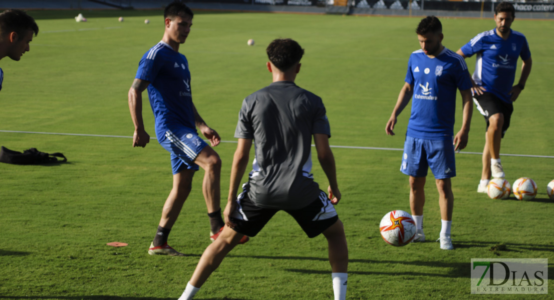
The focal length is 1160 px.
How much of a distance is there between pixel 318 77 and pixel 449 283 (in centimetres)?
2744

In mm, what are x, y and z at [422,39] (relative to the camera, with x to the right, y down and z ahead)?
(1464, -1104, 11602)

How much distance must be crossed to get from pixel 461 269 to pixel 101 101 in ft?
60.8

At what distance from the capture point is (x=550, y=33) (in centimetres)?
7244

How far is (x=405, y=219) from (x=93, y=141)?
10380 mm

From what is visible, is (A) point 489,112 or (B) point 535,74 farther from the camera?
(B) point 535,74

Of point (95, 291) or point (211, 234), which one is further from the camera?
point (211, 234)

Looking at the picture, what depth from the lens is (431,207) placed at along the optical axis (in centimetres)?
1513

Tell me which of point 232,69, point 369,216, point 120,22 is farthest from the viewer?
point 120,22

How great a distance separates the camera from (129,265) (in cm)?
1102

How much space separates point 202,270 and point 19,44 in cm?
236

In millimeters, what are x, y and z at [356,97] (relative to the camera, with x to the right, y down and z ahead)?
(2167, -1420, 31484)

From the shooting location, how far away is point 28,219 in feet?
43.7

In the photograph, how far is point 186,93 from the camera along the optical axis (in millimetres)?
11562

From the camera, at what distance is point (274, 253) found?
11.8m

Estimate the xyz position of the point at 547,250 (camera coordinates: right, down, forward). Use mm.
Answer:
(2855, 1057, 12219)

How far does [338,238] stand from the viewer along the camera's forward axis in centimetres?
885

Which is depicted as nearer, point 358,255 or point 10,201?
point 358,255

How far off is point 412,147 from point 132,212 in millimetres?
3744

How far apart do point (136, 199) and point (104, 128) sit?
328 inches

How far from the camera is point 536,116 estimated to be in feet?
90.0

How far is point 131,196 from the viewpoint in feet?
50.2

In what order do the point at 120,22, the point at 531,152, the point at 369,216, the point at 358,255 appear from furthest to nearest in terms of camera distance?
the point at 120,22 → the point at 531,152 → the point at 369,216 → the point at 358,255
